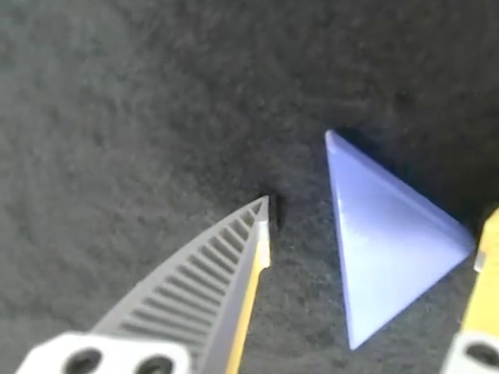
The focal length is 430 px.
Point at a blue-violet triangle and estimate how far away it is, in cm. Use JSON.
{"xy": [388, 240], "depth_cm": 11.2}
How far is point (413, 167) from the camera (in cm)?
10.8
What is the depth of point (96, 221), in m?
0.120
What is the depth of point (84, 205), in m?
0.118
